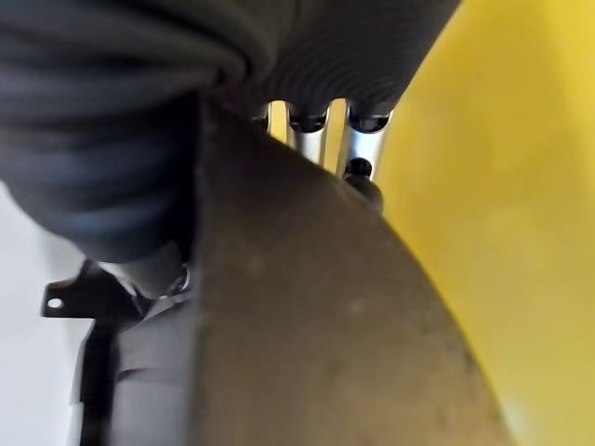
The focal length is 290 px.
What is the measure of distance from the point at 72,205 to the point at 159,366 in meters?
0.063

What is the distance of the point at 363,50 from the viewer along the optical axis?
0.224 feet

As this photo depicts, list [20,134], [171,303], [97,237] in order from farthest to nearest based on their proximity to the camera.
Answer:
[171,303] → [97,237] → [20,134]

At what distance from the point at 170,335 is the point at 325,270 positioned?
61 millimetres

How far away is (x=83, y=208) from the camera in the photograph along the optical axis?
0.064 metres

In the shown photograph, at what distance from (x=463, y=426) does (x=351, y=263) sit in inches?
1.77

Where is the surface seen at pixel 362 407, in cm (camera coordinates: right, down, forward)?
(1.5, 3.4, 5.8)

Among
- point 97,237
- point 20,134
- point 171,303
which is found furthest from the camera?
point 171,303

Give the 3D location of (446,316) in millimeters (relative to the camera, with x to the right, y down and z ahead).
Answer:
(49, 24, 88)

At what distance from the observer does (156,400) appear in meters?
0.101

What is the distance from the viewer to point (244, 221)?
0.066m

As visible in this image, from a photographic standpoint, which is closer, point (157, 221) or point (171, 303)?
point (157, 221)

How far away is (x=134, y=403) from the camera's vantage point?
0.109 meters

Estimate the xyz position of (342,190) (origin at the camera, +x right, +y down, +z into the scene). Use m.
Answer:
(0.018, -0.014, 0.088)

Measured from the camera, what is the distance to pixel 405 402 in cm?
6.3

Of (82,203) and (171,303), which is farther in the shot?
(171,303)

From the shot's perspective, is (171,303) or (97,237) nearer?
(97,237)

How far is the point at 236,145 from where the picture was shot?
0.074 m

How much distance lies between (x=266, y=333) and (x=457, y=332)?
6.3 centimetres

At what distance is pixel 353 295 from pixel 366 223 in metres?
0.026

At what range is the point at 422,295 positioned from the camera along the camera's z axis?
86 millimetres

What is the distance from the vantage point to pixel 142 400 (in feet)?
0.345

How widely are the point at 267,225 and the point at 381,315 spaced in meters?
0.036
